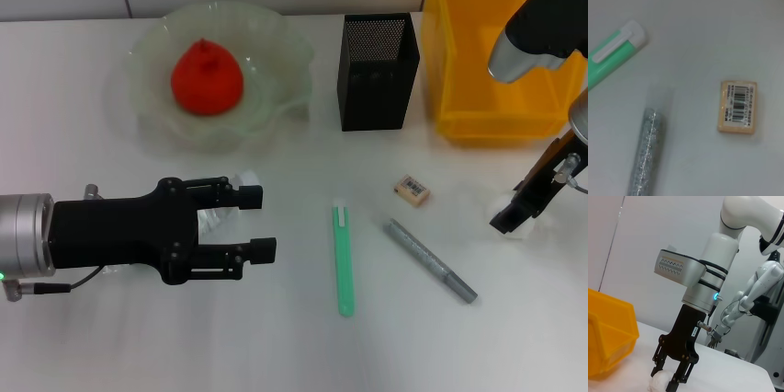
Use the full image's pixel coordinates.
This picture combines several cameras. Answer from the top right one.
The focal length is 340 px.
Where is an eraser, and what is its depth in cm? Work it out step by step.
Location: (739, 108)
Edge pixels: (736, 133), (739, 81)
Size in the image = √((739 − 736)² + (133 − 81)²) = 52 px
Real size ≈ 3.2 cm
Distance = focal length × real size ÷ size in the image = 340 × 3.2 ÷ 52 = 20.9 cm
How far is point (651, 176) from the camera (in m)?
0.210
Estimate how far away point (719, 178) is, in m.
0.211
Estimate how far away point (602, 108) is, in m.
0.221
